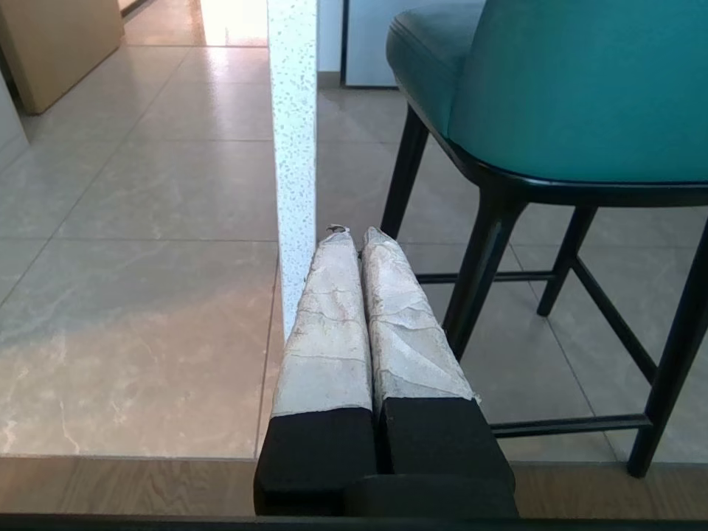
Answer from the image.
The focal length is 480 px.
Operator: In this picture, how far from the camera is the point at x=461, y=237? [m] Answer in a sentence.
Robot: Seen from the camera, the point at x=461, y=237 lies at a depth of 1.343 m.
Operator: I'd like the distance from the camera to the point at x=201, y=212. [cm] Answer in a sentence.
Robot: In camera coordinates, the point at x=201, y=212 has a depth of 135.4 cm.
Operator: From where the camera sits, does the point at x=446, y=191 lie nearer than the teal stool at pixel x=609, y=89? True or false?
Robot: False.
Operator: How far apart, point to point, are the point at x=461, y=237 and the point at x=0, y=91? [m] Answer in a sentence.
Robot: The actual distance between the point at x=461, y=237 and the point at x=0, y=91 is close to 1.523 m.
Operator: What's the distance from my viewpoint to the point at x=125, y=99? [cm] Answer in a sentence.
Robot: From the lens, the point at x=125, y=99 is about 199.5 cm away.
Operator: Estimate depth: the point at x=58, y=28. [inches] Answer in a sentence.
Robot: Looking through the camera, the point at x=58, y=28 is about 76.0 in away.
